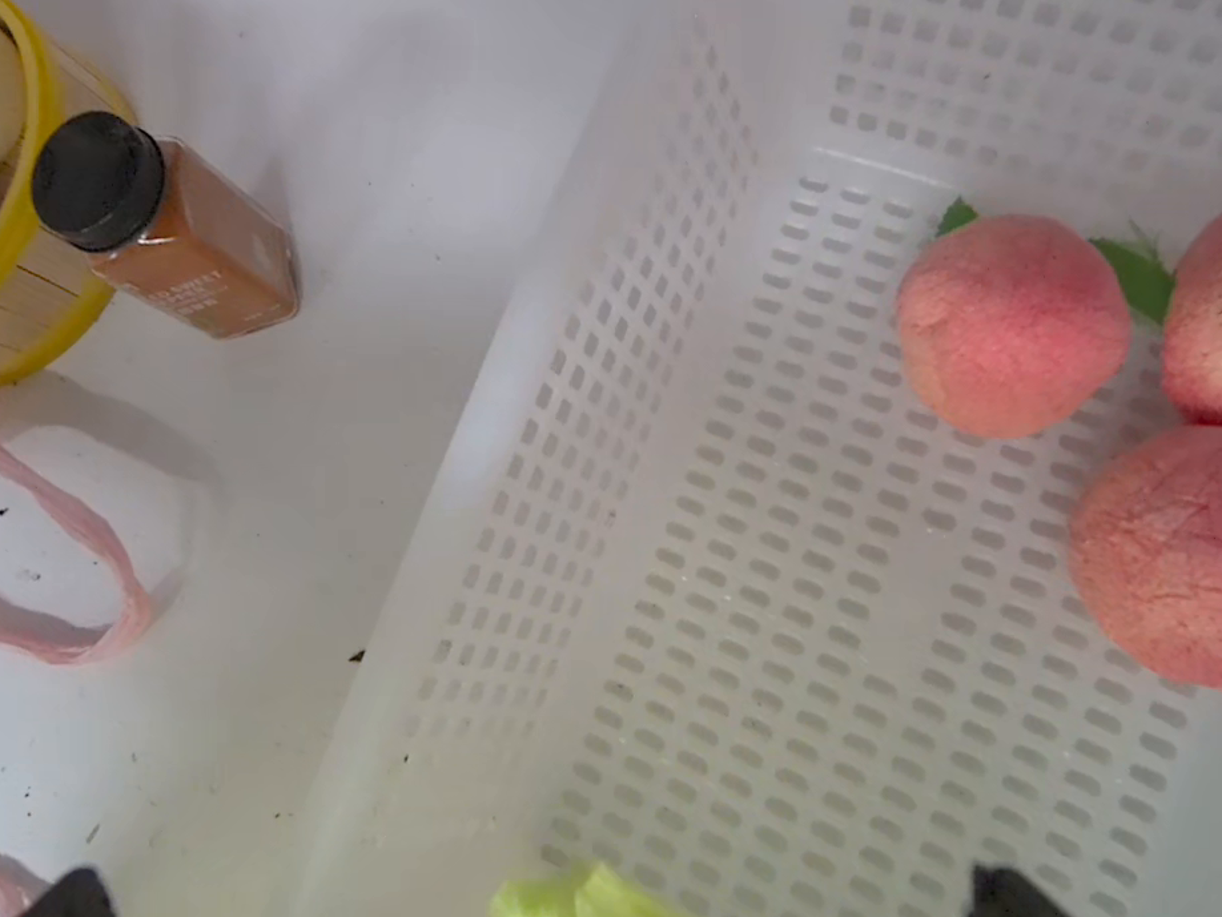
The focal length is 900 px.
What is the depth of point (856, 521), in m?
0.312
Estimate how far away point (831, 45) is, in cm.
30.1
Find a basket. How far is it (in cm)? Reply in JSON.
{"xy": [17, 304], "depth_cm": 37.8}
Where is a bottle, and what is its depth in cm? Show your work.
Location: (177, 237)
Opposite edges: (50, 135), (278, 321)
Apparent size = √((278 - 50)² + (321 - 135)²) = 294 px
Physical size ≈ 10.7 cm
Distance from the camera = focal length × physical size / apparent size = 900 × 10.7 / 294 = 32.8 cm
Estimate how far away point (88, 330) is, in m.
0.414
